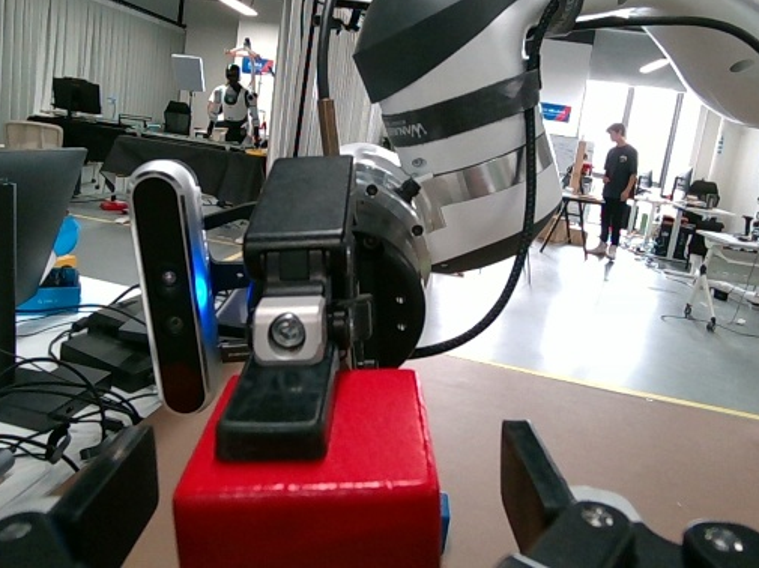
If I'm the end effector, what's the offset to the red block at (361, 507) from my fingertips?
right 1cm, then down 1cm, then back 2cm
